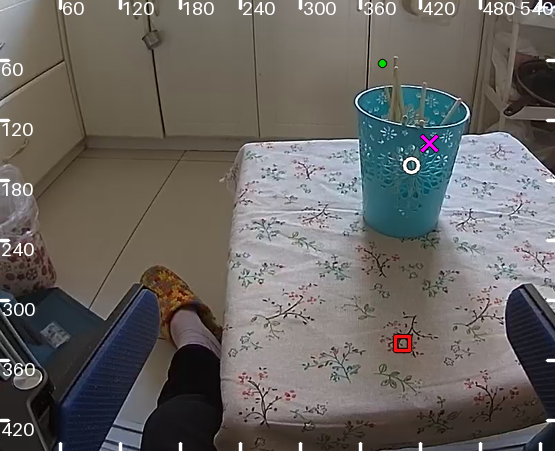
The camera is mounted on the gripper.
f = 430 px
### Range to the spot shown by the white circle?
0.449 metres

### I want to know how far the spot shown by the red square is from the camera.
0.391 metres

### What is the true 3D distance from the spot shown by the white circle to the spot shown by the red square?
0.191 metres

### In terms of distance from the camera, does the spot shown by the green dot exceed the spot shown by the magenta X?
yes

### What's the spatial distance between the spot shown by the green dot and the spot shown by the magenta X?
0.971 metres

